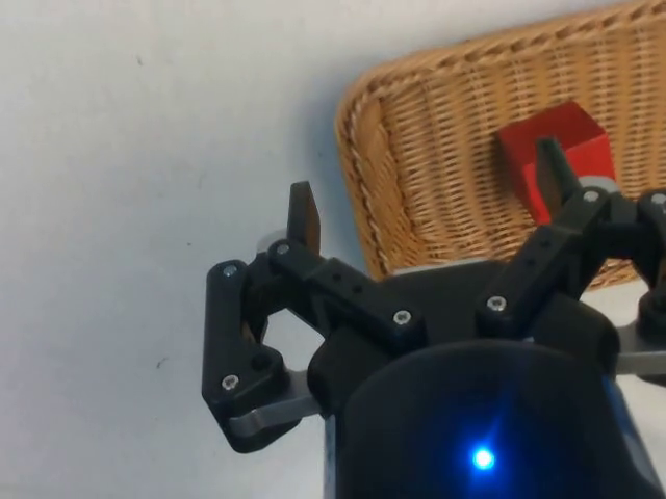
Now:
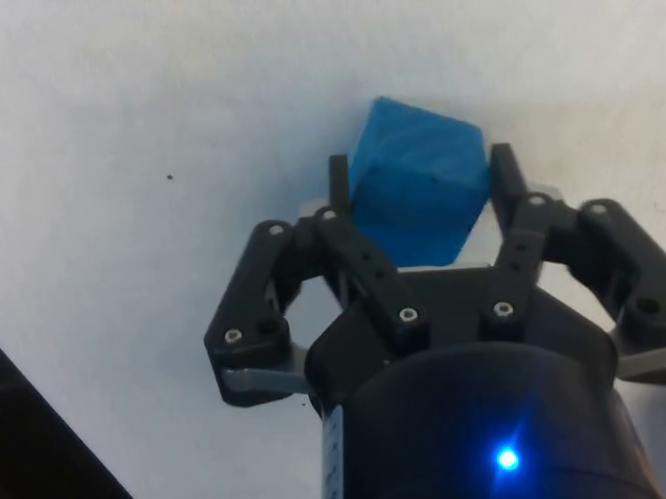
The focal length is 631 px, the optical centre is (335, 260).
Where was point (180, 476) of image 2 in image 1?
out of view
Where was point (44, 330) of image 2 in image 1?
out of view
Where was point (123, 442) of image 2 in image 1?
out of view
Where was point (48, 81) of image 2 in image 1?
out of view
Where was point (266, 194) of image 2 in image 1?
out of view
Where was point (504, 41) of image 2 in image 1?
out of view
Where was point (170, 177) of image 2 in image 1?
out of view
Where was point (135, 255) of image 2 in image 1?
out of view
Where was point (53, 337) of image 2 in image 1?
out of view
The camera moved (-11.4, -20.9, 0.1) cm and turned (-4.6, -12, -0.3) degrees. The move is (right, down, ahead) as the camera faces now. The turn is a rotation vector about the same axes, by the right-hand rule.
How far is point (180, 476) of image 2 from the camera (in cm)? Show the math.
In image 1: out of view, so can't triangulate
Estimated depth: about 49.1 cm
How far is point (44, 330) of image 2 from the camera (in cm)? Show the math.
In image 1: out of view, so can't triangulate
Estimated depth: about 39.1 cm
